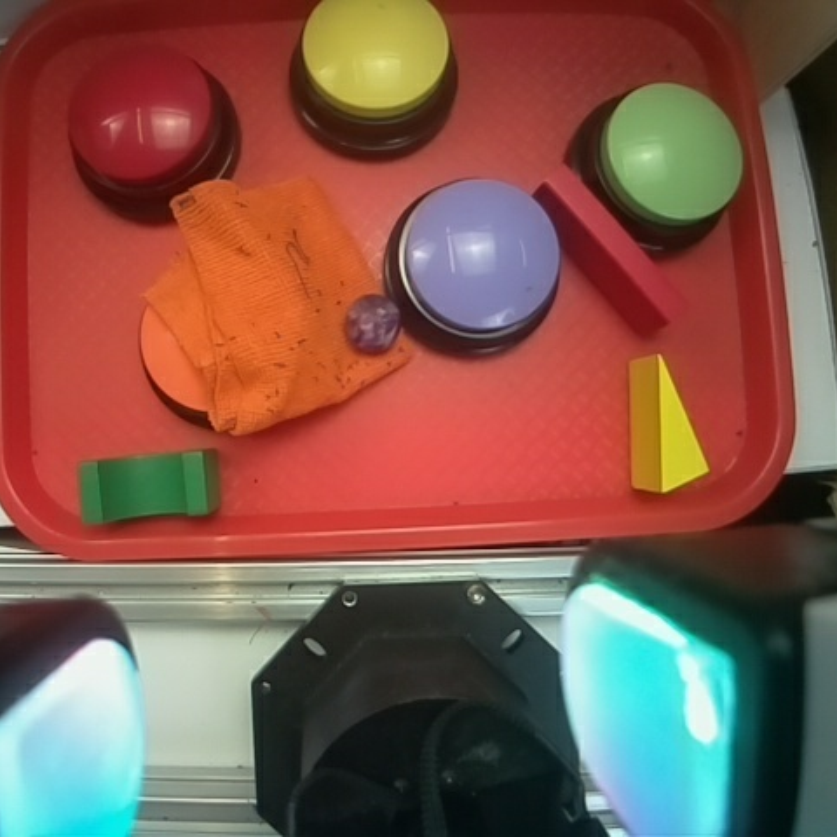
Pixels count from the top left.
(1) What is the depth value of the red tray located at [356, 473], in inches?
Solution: about 11.3 in
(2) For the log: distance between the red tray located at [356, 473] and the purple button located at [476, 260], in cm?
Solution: about 11.5 cm
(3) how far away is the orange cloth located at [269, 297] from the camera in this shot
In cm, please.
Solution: about 24.2 cm
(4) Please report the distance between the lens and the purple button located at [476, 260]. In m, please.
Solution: about 0.257 m
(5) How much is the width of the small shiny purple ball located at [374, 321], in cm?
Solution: about 2.5 cm
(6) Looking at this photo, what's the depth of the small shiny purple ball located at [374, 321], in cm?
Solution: about 25.9 cm
